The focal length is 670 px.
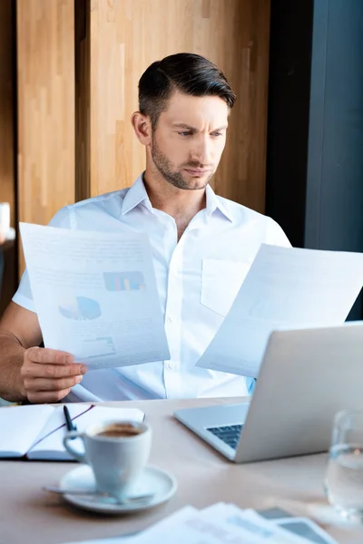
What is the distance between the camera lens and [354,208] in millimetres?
2461

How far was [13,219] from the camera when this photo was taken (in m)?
2.91

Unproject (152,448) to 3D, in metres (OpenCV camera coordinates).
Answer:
(-0.05, 0.28, 1.05)

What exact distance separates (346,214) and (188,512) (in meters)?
1.86

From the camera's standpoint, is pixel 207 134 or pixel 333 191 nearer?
pixel 207 134

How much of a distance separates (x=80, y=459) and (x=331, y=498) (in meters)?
0.32

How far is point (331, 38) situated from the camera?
2.34 metres

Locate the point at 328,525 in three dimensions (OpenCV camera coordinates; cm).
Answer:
(18, 31, 81)

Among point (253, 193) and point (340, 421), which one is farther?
point (253, 193)

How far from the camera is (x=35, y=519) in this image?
800 millimetres

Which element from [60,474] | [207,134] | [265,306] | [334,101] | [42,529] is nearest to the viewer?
[42,529]

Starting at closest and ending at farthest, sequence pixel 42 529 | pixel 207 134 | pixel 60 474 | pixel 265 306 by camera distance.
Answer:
pixel 42 529 < pixel 60 474 < pixel 265 306 < pixel 207 134

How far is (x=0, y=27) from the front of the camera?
2.90 metres

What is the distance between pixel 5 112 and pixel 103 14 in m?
0.77

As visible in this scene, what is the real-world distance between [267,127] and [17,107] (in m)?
1.04

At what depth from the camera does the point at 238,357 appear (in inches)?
52.9

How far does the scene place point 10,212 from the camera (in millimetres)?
2918

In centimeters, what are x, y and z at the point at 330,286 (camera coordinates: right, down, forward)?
(30, 3, 135)

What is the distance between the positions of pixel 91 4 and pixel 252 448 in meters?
1.86

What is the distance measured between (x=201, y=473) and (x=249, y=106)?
1.90 m

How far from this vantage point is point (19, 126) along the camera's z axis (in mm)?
2777

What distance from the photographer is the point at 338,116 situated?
7.81ft

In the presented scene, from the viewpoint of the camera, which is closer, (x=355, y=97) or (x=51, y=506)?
(x=51, y=506)
